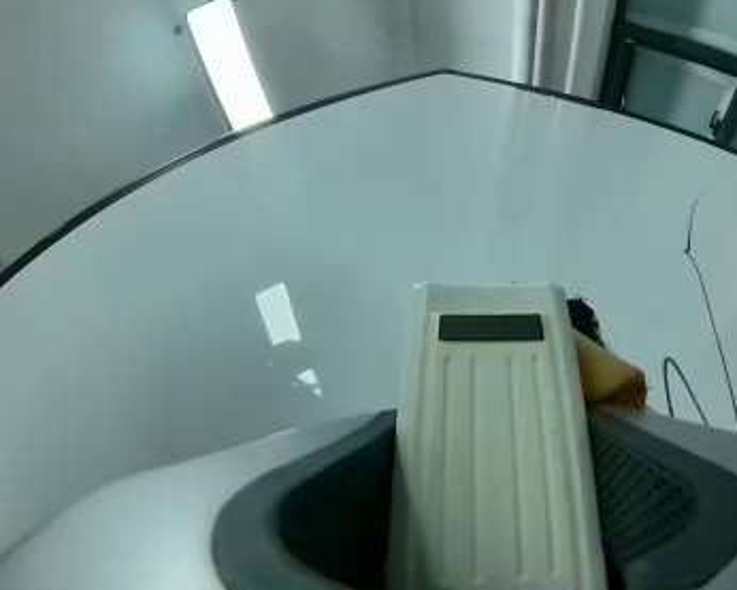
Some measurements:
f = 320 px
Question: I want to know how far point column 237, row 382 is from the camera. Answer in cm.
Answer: 14.8 centimeters

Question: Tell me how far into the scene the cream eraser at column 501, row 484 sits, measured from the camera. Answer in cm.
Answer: 7.0 centimeters

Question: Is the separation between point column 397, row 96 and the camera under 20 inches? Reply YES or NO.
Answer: YES

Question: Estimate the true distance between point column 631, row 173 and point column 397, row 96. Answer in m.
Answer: 0.324 meters

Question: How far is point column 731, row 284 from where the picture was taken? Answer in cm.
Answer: 11.5 centimeters

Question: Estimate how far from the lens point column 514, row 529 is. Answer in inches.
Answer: 2.5 inches

